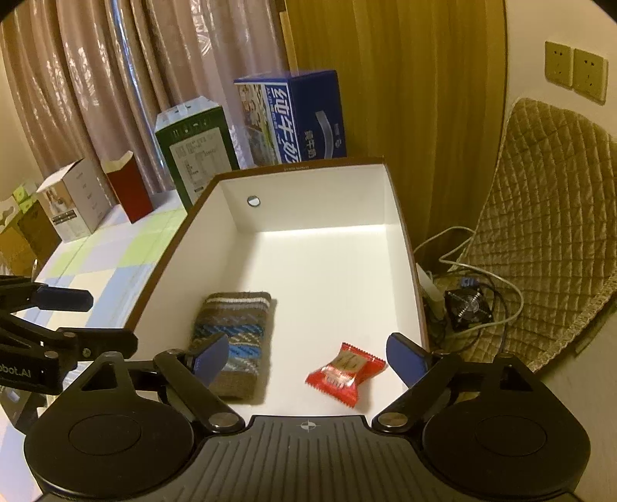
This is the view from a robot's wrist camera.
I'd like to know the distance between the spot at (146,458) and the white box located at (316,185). 38.7 cm
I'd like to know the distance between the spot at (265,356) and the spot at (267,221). 22.1 cm
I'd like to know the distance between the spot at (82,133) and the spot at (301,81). 156.9 cm
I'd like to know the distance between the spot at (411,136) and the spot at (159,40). 127.4 cm
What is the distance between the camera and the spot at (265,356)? 30.7 cm
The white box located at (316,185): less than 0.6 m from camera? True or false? true
